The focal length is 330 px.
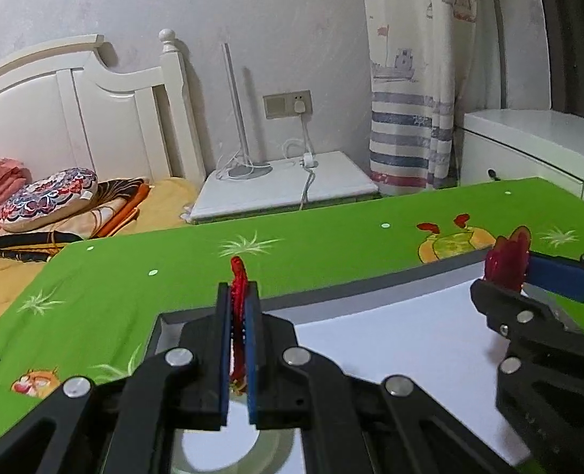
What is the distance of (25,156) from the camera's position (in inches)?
40.82

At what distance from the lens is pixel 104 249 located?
1.304 ft

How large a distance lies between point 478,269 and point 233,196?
2.542ft

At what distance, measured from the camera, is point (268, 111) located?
3.693ft

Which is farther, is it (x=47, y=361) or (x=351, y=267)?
(x=351, y=267)

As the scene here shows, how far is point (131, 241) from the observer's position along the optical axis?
412 mm

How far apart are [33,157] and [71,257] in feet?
3.53

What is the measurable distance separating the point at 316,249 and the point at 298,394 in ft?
0.94

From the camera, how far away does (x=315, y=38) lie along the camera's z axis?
101.6 centimetres

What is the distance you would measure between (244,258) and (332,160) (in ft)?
2.72

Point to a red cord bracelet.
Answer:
(239, 282)

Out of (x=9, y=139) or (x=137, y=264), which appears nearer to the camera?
(x=137, y=264)

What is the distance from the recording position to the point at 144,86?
992mm

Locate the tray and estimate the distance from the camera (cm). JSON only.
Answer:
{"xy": [373, 341], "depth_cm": 22.4}

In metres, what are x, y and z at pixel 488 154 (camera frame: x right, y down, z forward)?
(0.436, -0.166, 0.612)

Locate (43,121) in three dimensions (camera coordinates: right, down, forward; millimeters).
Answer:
(-983, -458, 985)

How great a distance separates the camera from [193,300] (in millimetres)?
291

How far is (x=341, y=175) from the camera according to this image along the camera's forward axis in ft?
3.17

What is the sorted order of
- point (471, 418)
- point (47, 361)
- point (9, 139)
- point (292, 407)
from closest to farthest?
point (292, 407) → point (471, 418) → point (47, 361) → point (9, 139)
